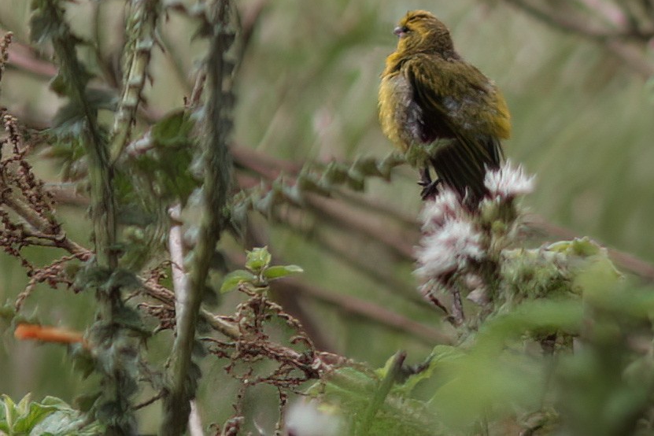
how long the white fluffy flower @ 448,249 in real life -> 4.6cm.
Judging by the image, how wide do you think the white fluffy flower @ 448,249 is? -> 2.8cm.
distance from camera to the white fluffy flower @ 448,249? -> 101.7cm.
